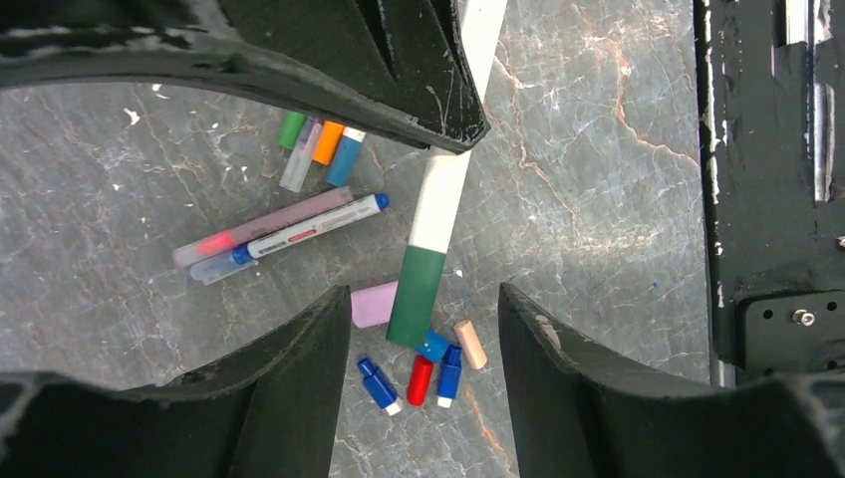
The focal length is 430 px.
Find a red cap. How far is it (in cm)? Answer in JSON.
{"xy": [423, 367], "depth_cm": 28.0}
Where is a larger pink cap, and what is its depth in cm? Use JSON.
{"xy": [371, 299], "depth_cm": 26.5}
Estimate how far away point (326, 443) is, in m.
0.11
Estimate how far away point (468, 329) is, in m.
0.28
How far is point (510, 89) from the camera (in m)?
0.26
